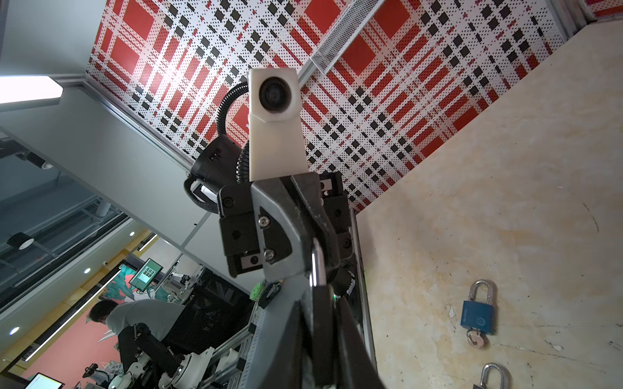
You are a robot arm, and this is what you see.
1. Depth of the silver key at (316, 262) from the viewer?
Options: 49 millimeters | 159 millimeters | 27 millimeters | 88 millimeters
88 millimeters
2. What depth would a depth sensor at the camera report for the black padlock at (323, 333)?
Options: 72 millimeters | 294 millimeters | 36 millimeters | 146 millimeters
72 millimeters
3. Could you estimate how far the point at (336, 113) is from the camera?
Options: 1273 millimeters | 688 millimeters
688 millimeters
4. Checking: how far is the point at (379, 248) from my camera right now?
Options: 269 millimeters | 573 millimeters | 837 millimeters | 393 millimeters
573 millimeters
5. distance camera the point at (401, 243)
Options: 956 millimeters | 521 millimeters
521 millimeters
